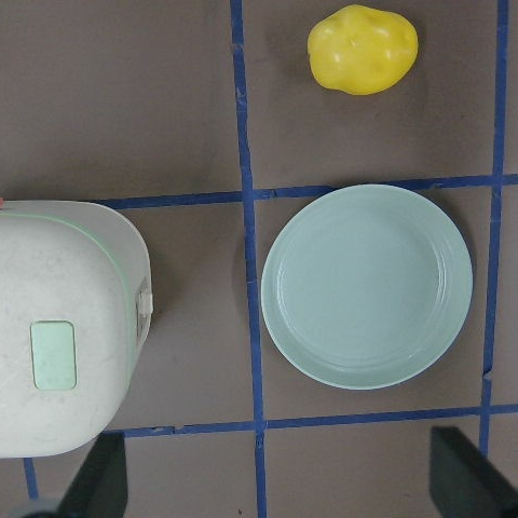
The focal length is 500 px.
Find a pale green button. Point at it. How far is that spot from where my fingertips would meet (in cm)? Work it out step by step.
Where the fingertips would meet: pixel (275, 443), depth ≈ 16.0 cm
Pale green button: pixel (52, 335), depth ≈ 30.6 cm
Ahead = object depth − fingertip depth = 30.6 − 16.0 = 14.6 cm
Right of the fingertips ≈ -12.7 cm
Down from the fingertips ≈ -1.1 cm
Distance = √(ahead² + right² + down²) = √(14.6² + (-12.7)² + (-1.1)²) = 19.4 cm
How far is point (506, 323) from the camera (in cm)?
50.6
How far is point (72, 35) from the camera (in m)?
0.44
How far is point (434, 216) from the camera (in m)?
0.46
